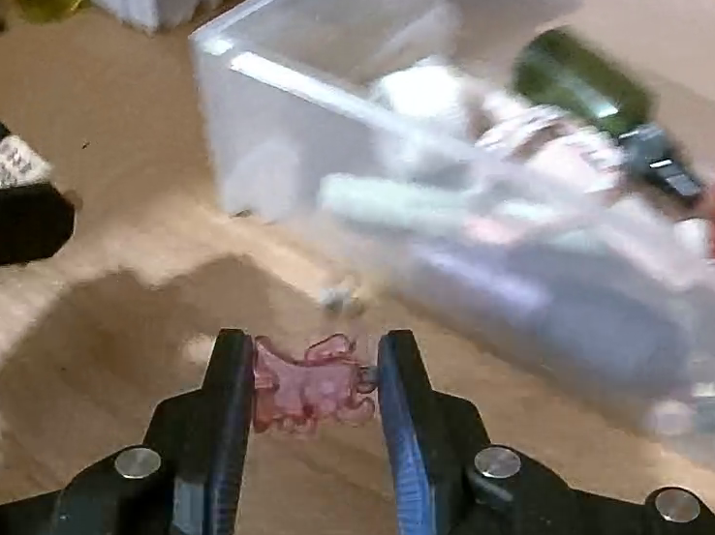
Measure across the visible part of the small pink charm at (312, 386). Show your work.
Real span ≈ 1.9 cm
Edges: (311, 345), (315, 431)
Apparent span = sqrt((315 - 311)^2 + (431 - 345)^2) = 86 px
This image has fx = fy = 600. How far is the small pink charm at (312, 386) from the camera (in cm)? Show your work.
Distance = focal length * real span / apparent span = 600 * 1.9 / 86 = 13.3 cm
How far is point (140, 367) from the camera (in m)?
0.18
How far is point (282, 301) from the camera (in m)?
0.20
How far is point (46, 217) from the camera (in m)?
0.13
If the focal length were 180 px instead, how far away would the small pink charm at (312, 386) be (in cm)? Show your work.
Distance = focal length * real span / apparent span = 180 * 1.9 / 86 = 4.0 cm
